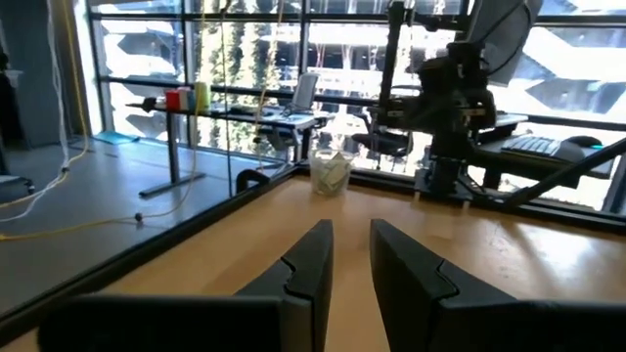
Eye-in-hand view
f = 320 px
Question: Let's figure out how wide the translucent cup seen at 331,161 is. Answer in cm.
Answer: roughly 8.7 centimetres

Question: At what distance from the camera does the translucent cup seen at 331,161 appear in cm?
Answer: About 68.5 centimetres.

